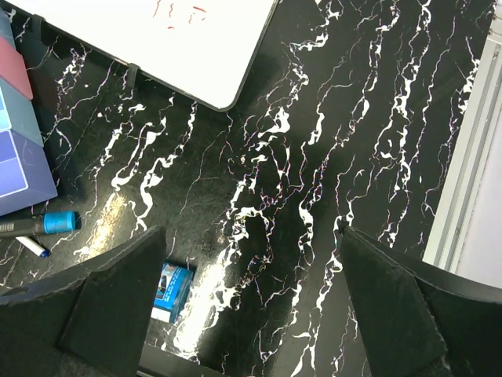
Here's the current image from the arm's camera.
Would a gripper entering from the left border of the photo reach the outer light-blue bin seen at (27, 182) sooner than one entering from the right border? yes
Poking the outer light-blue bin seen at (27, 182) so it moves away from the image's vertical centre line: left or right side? right
